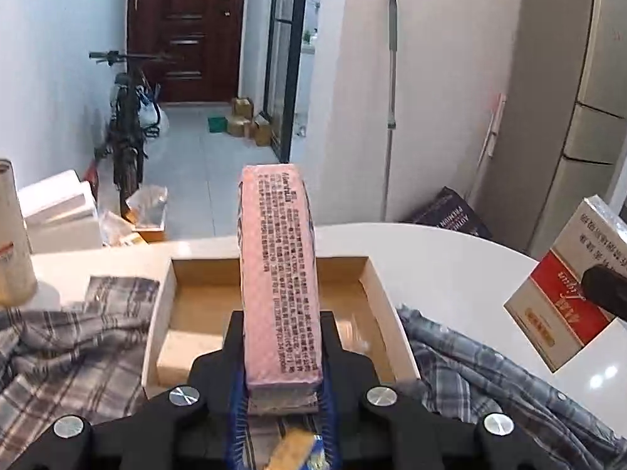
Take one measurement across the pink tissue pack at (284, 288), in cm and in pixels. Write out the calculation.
True span ≈ 2.0 cm
Opposite edges: (242, 291), (317, 287)
Span in the image = sqrt((317 - 242)^2 + (291 - 287)^2) = 75 px
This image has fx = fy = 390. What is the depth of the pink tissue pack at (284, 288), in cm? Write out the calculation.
Distance from the camera = focal length * true span / span in the image = 390 * 2.0 / 75 = 10.4 cm
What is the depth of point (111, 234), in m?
1.580
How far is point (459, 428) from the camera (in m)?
0.070
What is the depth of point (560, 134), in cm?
135.0
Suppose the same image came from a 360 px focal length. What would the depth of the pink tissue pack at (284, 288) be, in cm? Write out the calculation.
Distance from the camera = focal length * true span / span in the image = 360 * 2.0 / 75 = 9.6 cm
